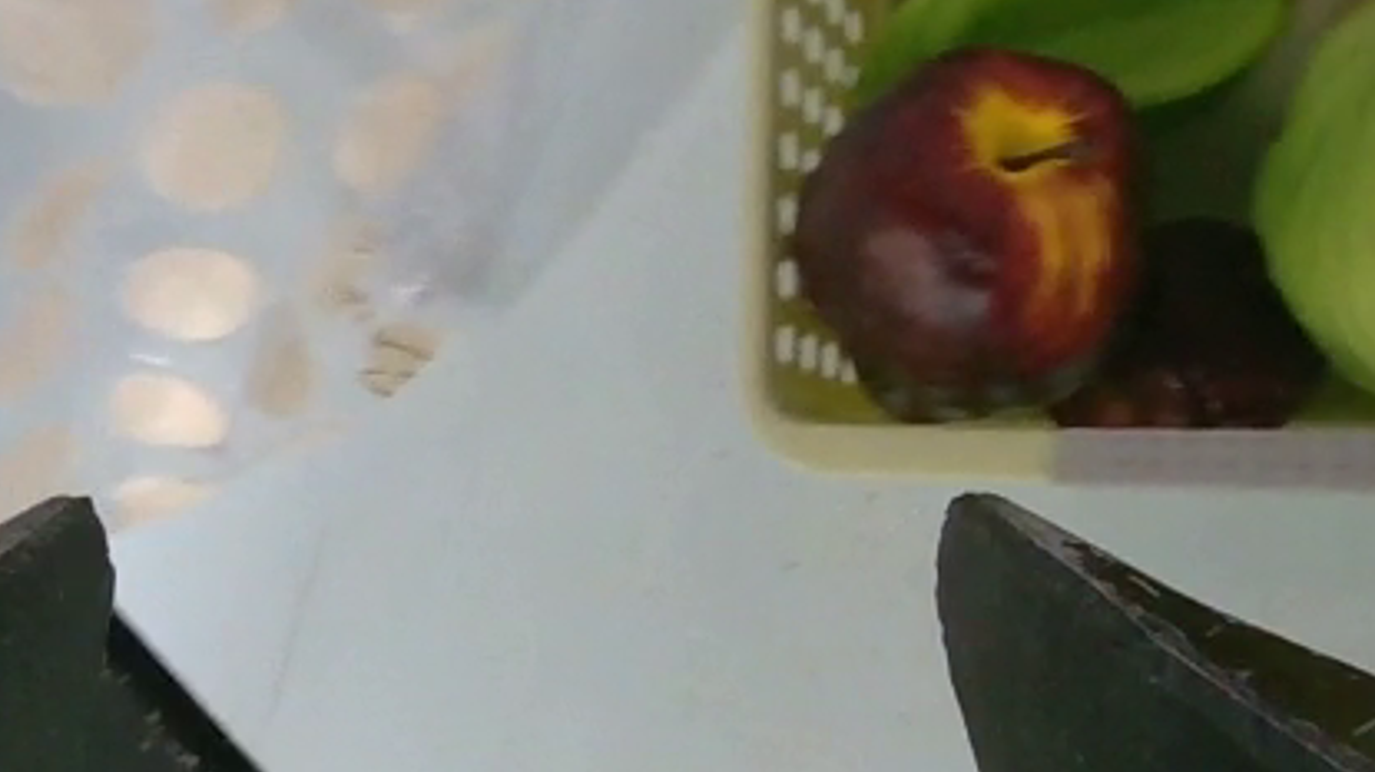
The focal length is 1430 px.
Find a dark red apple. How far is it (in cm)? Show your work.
Pixel: (965, 203)
Opposite edges: (964, 51), (964, 415)
Size in pixels = 415 - 51 = 364 px
True size ~ 7.4 cm
Depth = focal length * true size / size in pixels = 1430 * 7.4 / 364 = 29.1 cm
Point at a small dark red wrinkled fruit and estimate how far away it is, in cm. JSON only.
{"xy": [1210, 369], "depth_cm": 30.2}
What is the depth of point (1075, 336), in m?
0.276
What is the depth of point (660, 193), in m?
0.411
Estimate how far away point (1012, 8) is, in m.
0.325
